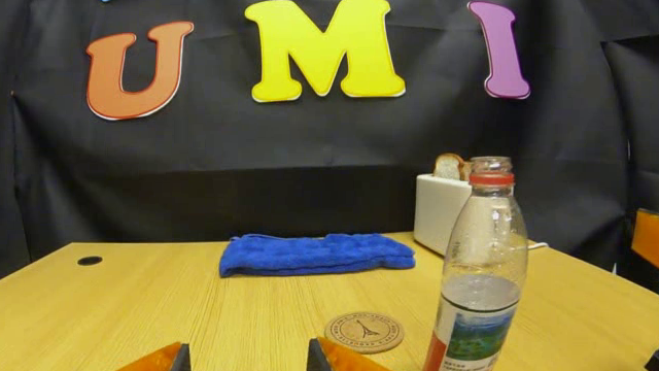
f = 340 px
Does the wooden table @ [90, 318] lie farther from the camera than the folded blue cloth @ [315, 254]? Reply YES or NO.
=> NO
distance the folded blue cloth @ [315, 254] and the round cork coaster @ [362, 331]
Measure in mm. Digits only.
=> 229
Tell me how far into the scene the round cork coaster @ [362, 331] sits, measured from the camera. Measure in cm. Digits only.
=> 31.8
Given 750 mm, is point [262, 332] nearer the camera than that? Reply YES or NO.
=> YES
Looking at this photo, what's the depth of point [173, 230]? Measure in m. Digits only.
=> 0.662
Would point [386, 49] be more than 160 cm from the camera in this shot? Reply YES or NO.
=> NO
